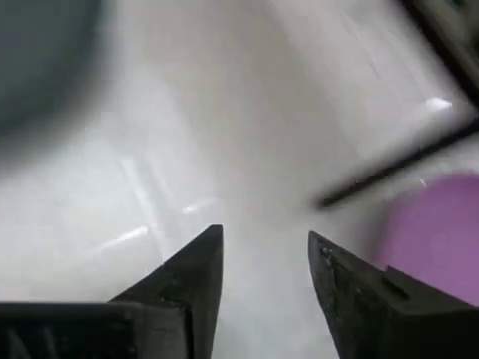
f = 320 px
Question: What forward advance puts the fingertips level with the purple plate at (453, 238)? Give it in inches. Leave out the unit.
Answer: 4.4

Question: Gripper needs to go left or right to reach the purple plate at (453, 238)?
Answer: right

